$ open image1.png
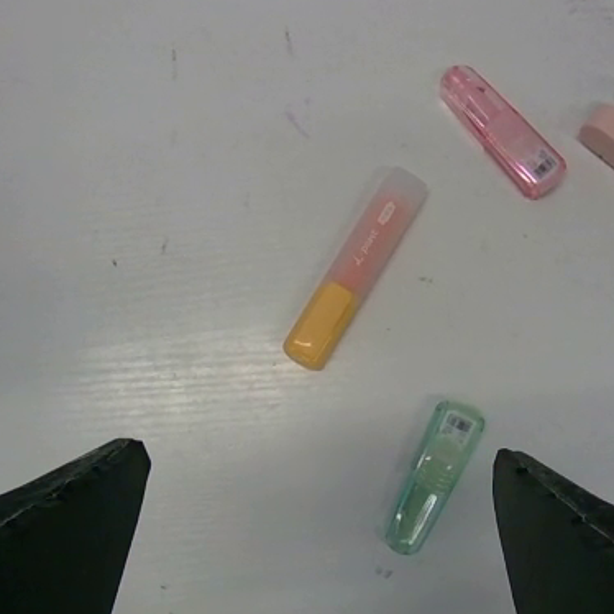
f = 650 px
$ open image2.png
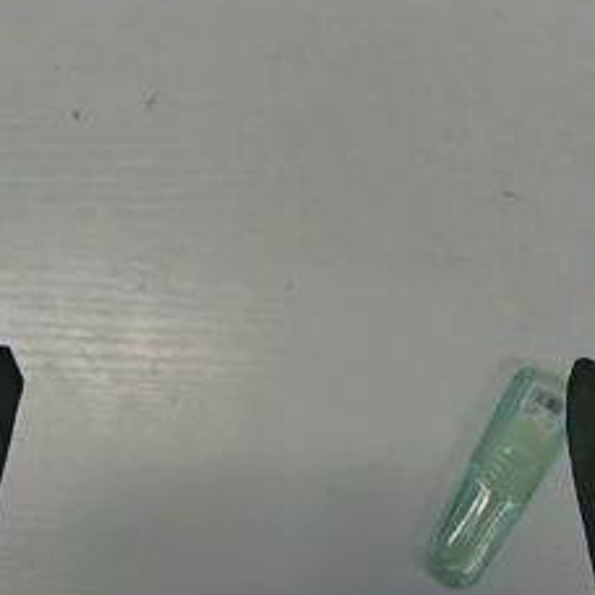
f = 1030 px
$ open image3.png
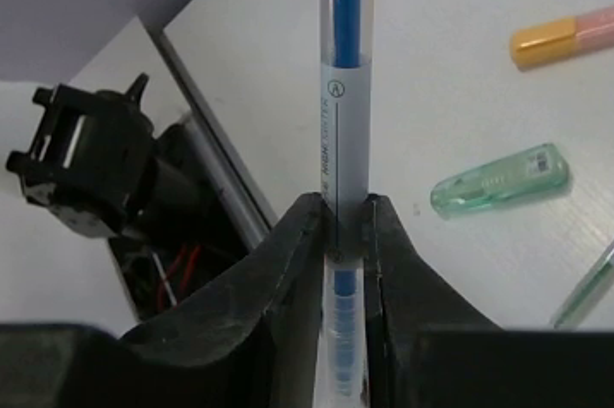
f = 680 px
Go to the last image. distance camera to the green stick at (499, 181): 39.9 cm
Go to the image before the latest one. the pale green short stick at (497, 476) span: 8.7 cm
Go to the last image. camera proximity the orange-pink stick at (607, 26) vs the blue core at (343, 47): the blue core
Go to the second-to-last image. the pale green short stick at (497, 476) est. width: 2.6 cm
